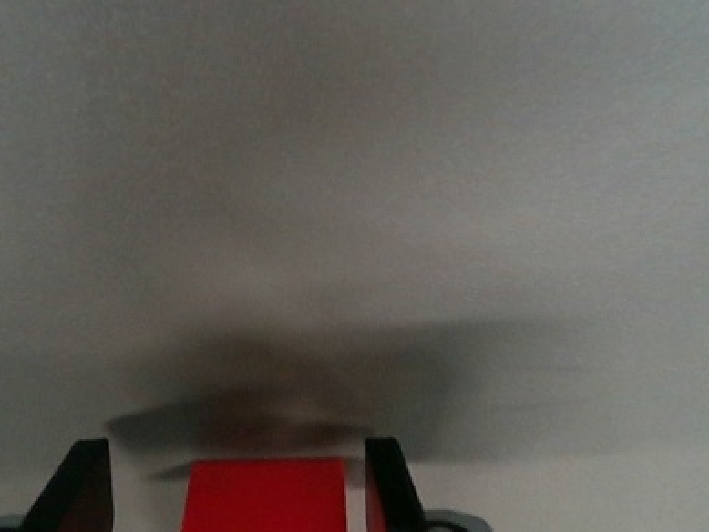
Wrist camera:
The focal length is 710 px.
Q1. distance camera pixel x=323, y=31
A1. about 10.5 centimeters

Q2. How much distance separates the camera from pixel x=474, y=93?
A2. about 11.3 centimeters

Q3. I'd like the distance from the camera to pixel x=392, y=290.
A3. about 13.5 centimeters

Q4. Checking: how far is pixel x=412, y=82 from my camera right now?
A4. about 11.1 centimeters

